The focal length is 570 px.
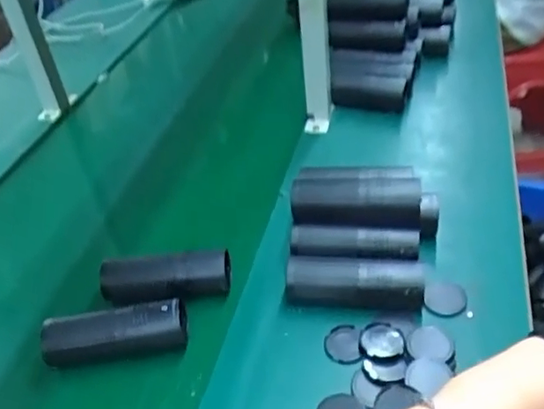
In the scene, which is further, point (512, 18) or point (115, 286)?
point (512, 18)

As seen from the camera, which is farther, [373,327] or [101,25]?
[101,25]

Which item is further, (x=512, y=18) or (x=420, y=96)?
(x=512, y=18)

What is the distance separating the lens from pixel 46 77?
3.677 feet

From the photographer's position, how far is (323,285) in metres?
0.68

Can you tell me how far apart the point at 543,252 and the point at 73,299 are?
1.35 m

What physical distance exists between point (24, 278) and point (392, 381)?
4.632ft

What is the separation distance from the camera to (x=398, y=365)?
616 millimetres

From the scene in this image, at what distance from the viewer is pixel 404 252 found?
704mm

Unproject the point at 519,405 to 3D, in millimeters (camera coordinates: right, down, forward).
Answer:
(149, 120, 342)

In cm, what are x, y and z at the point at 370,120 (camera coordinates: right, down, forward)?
(18.3, -15.7, 105.9)

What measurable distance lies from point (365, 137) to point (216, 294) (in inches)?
17.79

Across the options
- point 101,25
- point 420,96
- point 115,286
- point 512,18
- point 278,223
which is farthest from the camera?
point 512,18

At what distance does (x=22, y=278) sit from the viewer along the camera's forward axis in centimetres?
171.5

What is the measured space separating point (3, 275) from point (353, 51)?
122.6 cm

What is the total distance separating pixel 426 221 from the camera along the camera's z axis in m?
0.76

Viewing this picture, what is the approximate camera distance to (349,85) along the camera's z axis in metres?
1.07

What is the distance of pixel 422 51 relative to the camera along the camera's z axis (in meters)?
1.20

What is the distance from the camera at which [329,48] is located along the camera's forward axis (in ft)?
3.74

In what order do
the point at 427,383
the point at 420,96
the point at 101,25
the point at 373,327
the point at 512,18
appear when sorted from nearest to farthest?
the point at 427,383, the point at 373,327, the point at 420,96, the point at 101,25, the point at 512,18

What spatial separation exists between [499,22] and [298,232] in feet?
4.24

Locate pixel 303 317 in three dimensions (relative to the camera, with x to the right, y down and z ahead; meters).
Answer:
(0.039, 0.140, 0.702)

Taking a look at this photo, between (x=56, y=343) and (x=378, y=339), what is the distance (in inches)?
14.63
